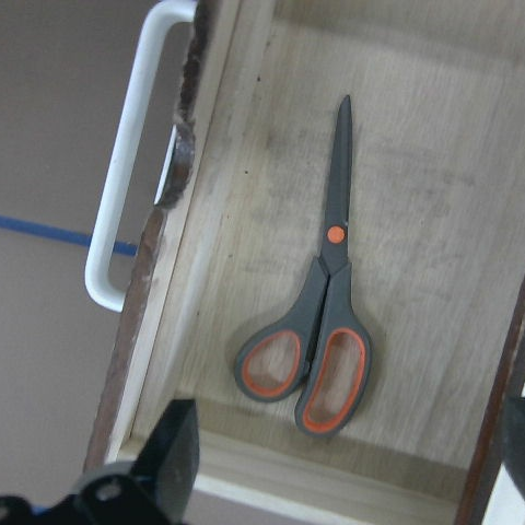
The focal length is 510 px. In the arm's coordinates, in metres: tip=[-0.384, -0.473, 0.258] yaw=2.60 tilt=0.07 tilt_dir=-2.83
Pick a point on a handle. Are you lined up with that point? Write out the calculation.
Handle: at (330, 398)
Spot straight below the gripper: (321, 354)
Gap right in the picture ≈ 0.006 m
Gap up in the picture ≈ -0.027 m
Picture right, in the arm's axes = (cos(yaw), sin(yaw)) = (cos(2.60), sin(2.60)) = (-0.857, 0.516)
Picture up, in the arm's axes = (-sin(yaw), cos(yaw)) = (-0.516, -0.857)
Move = gap right · picture right + gap up · picture up = 0.006 · (-0.857, 0.516) + (-0.027) · (-0.516, -0.857) = (0.009, 0.026) m
New position = tip + move = (-0.384, -0.473) + (0.009, 0.026) = (-0.375, -0.447) m
Length of the move = √(0.009² + 0.026²) = 0.028 m
Lined up (within 0.02 m)? 0.028 ≥ 0.02, so no
